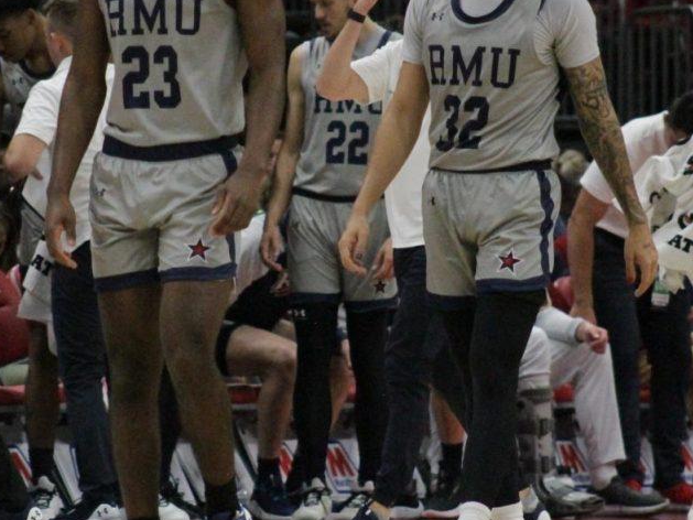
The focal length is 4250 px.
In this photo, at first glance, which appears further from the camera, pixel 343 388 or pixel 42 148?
pixel 343 388

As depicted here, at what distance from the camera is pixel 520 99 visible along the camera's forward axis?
11.9 meters

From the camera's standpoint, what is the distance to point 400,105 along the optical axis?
12513 mm

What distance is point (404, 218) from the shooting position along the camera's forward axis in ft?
51.5

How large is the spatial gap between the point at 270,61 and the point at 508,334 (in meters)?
1.09

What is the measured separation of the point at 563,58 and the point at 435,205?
564 millimetres

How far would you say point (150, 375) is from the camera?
11.4 metres

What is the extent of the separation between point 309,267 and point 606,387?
9.83 feet

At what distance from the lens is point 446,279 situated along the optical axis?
1212 cm

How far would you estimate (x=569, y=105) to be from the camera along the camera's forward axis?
98.7 feet

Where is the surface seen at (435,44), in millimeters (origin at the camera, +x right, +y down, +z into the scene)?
(254, -614, 12115)

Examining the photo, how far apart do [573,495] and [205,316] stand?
8.04 meters

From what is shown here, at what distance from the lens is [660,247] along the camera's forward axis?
16.6 m

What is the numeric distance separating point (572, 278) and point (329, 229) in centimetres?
222

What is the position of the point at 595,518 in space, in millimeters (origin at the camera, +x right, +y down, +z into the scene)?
(1096, 1138, 18772)

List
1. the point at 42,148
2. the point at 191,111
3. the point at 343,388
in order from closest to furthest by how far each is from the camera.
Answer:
the point at 191,111 → the point at 42,148 → the point at 343,388

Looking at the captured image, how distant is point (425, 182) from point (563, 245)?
33.1 feet

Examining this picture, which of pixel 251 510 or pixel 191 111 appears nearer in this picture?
pixel 191 111

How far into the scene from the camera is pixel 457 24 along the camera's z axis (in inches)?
473

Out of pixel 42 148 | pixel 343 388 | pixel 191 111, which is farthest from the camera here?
pixel 343 388

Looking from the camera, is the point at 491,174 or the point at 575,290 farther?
the point at 575,290

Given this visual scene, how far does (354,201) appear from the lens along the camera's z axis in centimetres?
1721

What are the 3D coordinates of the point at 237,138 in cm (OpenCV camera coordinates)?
(-30, -33, 1156)
